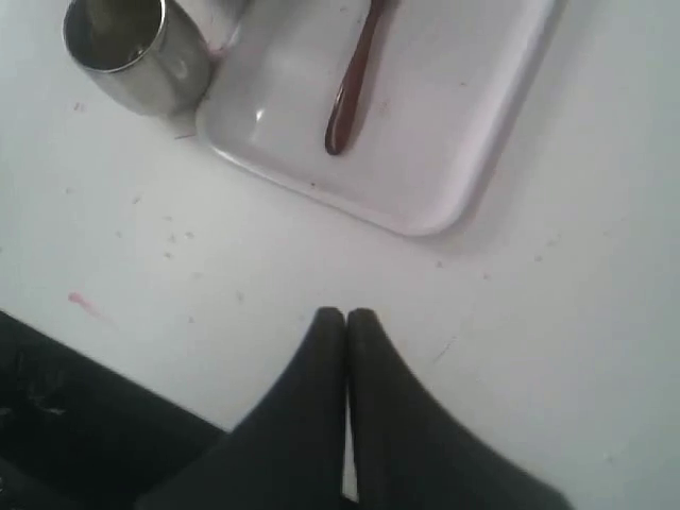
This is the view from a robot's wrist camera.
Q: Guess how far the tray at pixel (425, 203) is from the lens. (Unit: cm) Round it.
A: About 35 cm.
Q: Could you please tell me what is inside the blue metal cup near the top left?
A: The metal cup is actually silver rather than blue, and it looks empty.
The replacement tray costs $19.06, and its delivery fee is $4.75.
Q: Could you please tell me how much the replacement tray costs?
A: It costs $19.06.
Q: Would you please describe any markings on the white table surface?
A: The white surface has scattered small dark specks and scuffs, along with a reddish smear near its lower left edge.
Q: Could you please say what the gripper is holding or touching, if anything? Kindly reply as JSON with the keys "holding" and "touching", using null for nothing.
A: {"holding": null, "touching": null}
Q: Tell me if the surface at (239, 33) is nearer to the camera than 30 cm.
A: No
